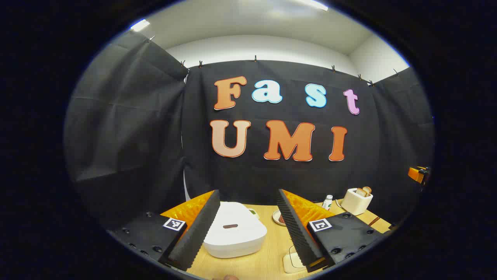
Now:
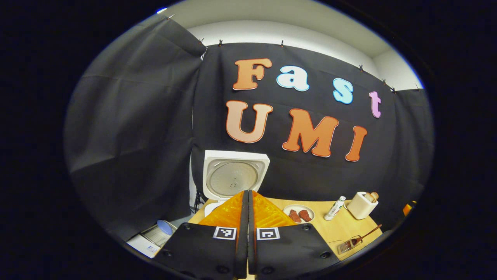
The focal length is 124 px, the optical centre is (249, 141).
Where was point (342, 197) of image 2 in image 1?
[329, 196]
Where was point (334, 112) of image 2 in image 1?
[309, 117]
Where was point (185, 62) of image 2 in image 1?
[170, 86]
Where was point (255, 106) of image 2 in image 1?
[235, 123]
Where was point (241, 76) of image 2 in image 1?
[220, 96]
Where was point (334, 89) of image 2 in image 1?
[307, 95]
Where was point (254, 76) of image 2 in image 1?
[232, 95]
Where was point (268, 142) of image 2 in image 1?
[251, 155]
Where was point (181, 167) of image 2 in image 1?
[176, 183]
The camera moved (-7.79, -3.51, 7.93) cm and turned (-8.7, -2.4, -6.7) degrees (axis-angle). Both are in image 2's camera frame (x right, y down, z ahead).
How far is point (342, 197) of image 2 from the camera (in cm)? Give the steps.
Match in image 1: (329, 196)
Lens distortion: too large to triangulate
Estimated depth: about 46.1 cm
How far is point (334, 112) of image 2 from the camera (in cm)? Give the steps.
Match in image 1: (309, 117)
Lens distortion: too large to triangulate
Estimated depth: about 67.5 cm
